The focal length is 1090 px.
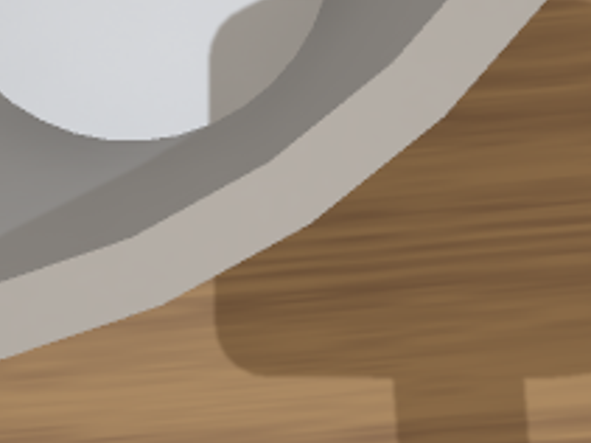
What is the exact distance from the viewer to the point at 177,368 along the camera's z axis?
5.42 inches

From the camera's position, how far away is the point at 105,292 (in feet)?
0.146

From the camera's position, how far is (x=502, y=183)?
0.137 m

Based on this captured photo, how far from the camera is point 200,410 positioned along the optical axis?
0.138m

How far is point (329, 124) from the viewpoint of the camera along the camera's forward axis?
0.145ft

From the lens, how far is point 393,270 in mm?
137

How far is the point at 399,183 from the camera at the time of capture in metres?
0.137
